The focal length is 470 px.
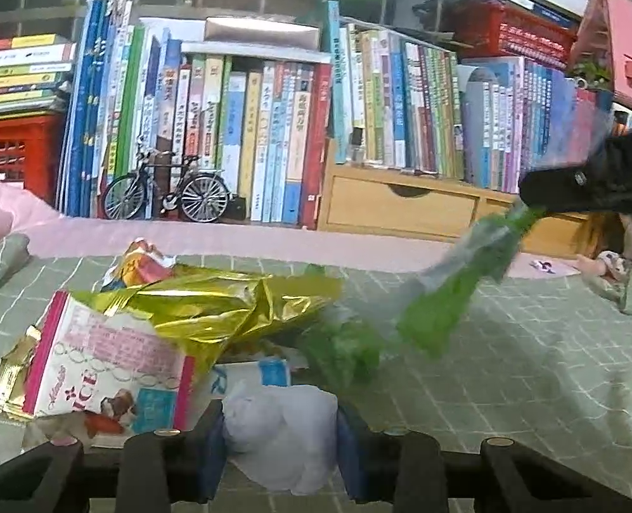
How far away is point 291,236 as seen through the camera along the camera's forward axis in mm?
592

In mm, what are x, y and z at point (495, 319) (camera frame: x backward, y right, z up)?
(-426, 171, -57)

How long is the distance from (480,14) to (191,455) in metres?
0.81

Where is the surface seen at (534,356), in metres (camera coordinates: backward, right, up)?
(-0.363, 0.186, -0.080)

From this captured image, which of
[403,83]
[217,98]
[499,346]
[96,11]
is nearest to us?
[499,346]

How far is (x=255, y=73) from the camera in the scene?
23.89 inches

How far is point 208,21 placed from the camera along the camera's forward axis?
57.8cm

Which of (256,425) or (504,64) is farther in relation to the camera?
(504,64)

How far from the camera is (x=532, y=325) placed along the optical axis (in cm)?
42.4

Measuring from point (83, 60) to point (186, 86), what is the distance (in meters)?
0.14

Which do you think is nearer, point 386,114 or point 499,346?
point 499,346

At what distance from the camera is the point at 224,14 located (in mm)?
793

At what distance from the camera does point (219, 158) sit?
0.63m

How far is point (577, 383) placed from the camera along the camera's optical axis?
0.33 metres

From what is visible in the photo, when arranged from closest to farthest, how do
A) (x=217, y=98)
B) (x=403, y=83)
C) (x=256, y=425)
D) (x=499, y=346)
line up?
(x=256, y=425) < (x=499, y=346) < (x=217, y=98) < (x=403, y=83)

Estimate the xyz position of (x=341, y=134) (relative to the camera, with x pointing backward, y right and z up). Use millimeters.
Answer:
(-667, 38, 176)

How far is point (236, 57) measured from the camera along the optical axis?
1.940ft

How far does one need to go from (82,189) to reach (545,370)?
1.841 ft

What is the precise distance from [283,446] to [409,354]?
23.2 centimetres

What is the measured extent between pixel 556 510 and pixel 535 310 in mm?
449

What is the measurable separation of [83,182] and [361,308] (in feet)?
1.28

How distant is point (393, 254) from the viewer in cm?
57.5

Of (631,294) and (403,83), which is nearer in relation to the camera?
(631,294)
